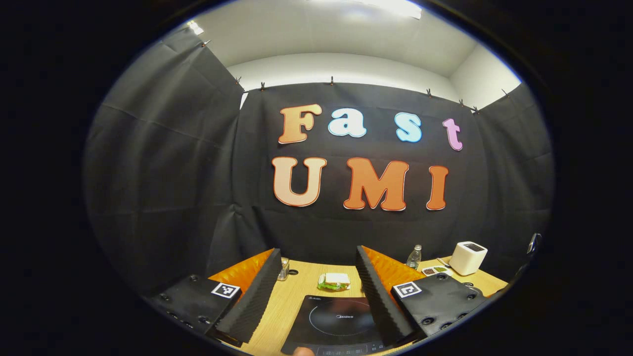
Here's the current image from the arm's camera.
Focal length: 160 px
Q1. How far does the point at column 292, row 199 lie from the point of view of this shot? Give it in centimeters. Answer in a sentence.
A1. That's 88 centimeters.

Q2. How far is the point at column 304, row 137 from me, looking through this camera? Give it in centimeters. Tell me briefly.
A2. Close to 91 centimeters.

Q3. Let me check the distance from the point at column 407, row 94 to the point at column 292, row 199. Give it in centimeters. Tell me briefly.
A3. About 114 centimeters, straight-line.

